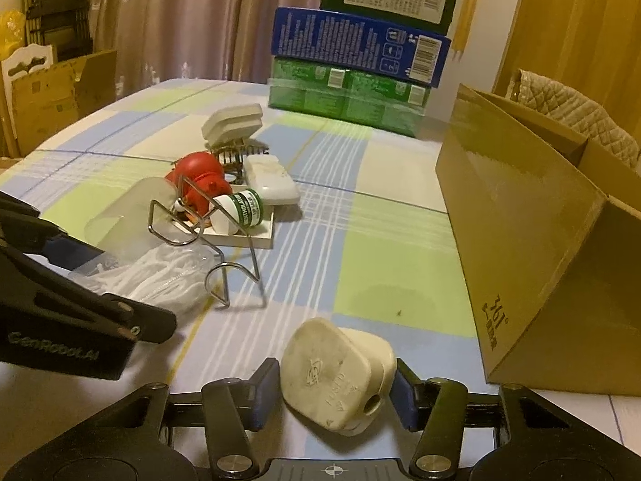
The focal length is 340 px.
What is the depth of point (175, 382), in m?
0.16
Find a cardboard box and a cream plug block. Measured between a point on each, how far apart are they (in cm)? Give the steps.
Cardboard box: at (580, 263), depth ≈ 12.4 cm
Cream plug block: at (338, 374), depth ≈ 11.9 cm
Difference in the image plane ≈ 11.7 cm
Depth difference = 12.4 − 11.9 = 0.5 cm
Total distance = √(difference in the image plane² + depth difference²) = √(11.7² + 0.5²) = 11.7 cm
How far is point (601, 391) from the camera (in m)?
0.18
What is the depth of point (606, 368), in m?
0.17
